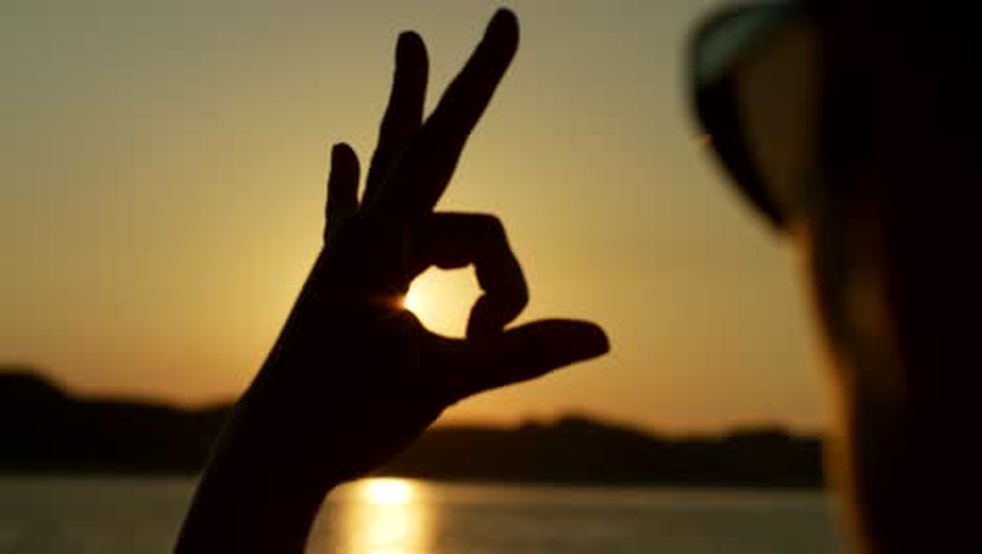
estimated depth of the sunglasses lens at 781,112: 59 centimetres
